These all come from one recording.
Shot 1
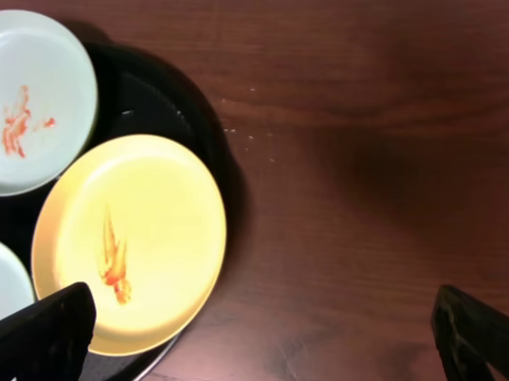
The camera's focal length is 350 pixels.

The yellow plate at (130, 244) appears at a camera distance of 30.7 cm.
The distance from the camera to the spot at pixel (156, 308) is 28.7 cm.
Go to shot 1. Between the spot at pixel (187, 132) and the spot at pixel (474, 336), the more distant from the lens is the spot at pixel (187, 132).
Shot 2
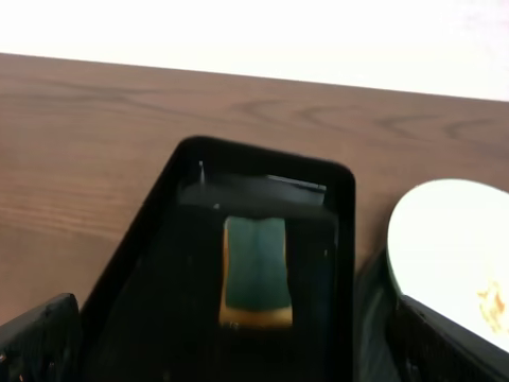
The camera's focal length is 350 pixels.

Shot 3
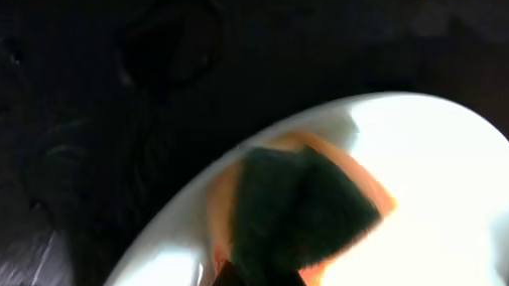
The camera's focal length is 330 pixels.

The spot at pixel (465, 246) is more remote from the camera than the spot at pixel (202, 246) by 5.3 cm.
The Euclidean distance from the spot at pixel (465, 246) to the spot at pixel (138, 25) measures 17.2 cm.
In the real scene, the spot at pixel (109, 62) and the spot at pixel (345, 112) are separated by 7.5 cm, point to point.
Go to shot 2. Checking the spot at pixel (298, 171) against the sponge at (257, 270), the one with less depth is the sponge at (257, 270).
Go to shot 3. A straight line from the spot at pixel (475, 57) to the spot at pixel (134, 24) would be 13.1 cm long.
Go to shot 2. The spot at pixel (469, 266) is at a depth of 31.5 cm.
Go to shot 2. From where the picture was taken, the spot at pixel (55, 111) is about 44.7 cm away.
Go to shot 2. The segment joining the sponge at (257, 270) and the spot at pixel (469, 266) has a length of 19.2 cm.
